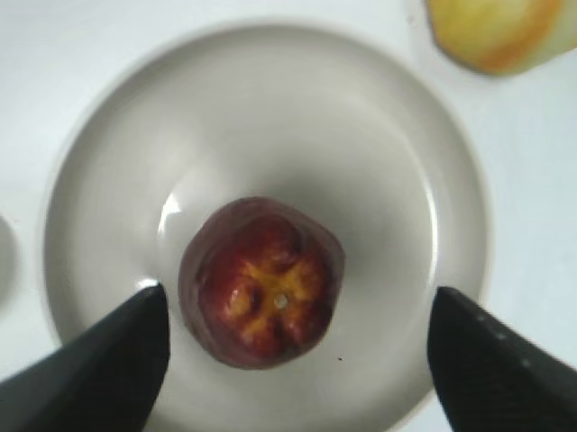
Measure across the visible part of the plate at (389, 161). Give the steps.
Actual size ≈ 24.9 cm
Edges: (46, 228), (487, 228)
Size in the image = 487 - 46 = 441 px
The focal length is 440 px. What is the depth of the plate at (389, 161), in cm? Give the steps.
Depth = focal length × actual size / size in the image = 440 × 24.9 / 441 = 24.8 cm
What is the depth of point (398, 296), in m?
0.272
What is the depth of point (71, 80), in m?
0.254
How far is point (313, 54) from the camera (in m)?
0.257
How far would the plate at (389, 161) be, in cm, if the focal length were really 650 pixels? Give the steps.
Depth = focal length × actual size / size in the image = 650 × 24.9 / 441 = 36.7 cm
